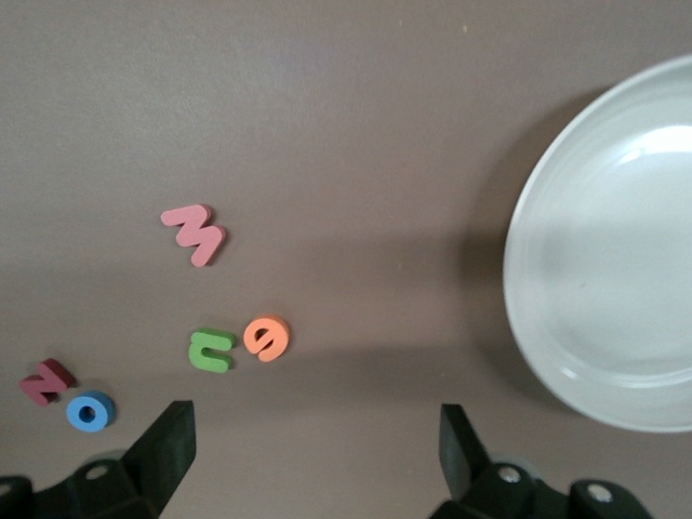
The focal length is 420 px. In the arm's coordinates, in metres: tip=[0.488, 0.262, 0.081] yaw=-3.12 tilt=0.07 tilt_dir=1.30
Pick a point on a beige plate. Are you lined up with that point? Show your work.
Beige plate: at (541, 215)
Where the gripper would land: (331, 334)
Gap right in the picture ≈ 0.115 m
Gap up in the picture ≈ 0.071 m
Picture right, in the arm's axes = (cos(yaw), sin(yaw)) = (cos(-3.12), sin(-3.12)) = (-1.000, -0.022)
Picture up, in the arm's axes = (-sin(yaw), cos(yaw)) = (0.022, -1.000)
Move = gap right × picture right + gap up × picture up = 0.115 × (-1.000, -0.022) + 0.071 × (0.022, -1.000) = (-0.113, -0.074) m
Goal = tip + move = (0.488, 0.262) + (-0.113, -0.074) = (0.375, 0.188) m
Length of the move = √((-0.113)² + (-0.074)²) = 0.135 m
Lined up (within 0.02 m)? 0.135 ≥ 0.02, so no
